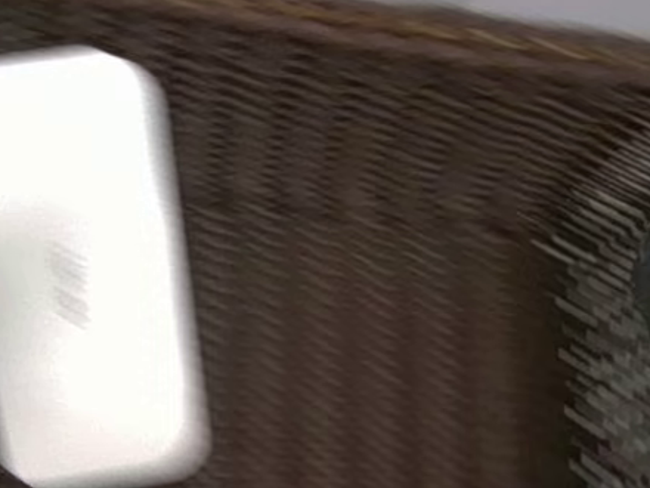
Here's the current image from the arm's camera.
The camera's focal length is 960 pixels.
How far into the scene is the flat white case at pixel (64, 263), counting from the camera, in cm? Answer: 27.5 centimetres
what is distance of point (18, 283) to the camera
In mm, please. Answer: 273 millimetres
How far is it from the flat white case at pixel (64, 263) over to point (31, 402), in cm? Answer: 4.7 centimetres
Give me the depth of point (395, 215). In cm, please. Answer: 37.7 centimetres
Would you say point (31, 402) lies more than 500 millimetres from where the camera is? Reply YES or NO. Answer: NO
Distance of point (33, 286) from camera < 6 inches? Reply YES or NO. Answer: NO
